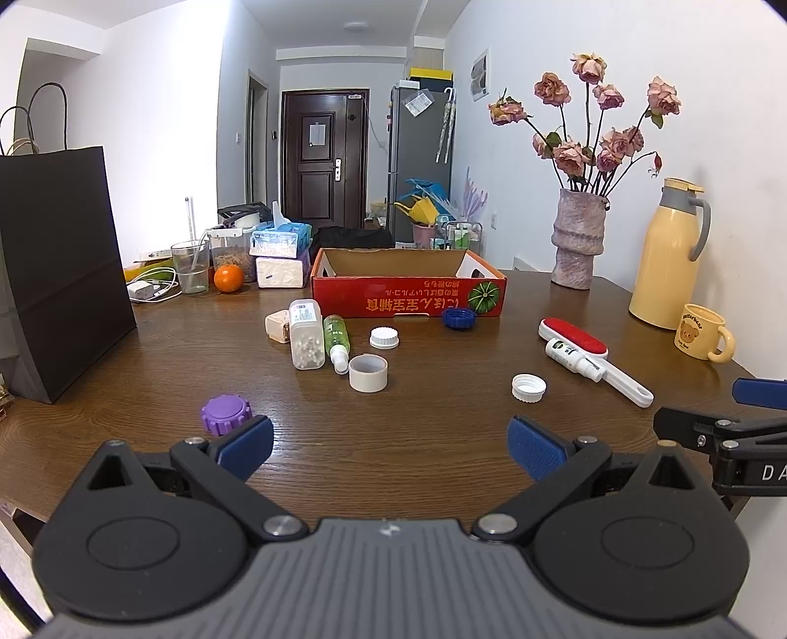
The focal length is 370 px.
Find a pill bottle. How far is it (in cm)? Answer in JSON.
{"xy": [306, 334], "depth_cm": 43.2}
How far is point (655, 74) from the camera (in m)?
0.641
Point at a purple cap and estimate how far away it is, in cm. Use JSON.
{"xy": [227, 414], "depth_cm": 33.1}
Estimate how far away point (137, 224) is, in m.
2.543
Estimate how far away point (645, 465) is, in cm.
7.2
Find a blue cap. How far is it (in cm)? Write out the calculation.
Location: (459, 318)
Edges: (441, 319), (475, 319)
Span in the image = 475 - 441 = 34 px
Actual span ≈ 5.3 cm
Depth = focal length · actual span / span in the image = 370 · 5.3 / 34 = 57.7 cm
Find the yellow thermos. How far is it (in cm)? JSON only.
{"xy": [669, 261], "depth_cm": 57.3}
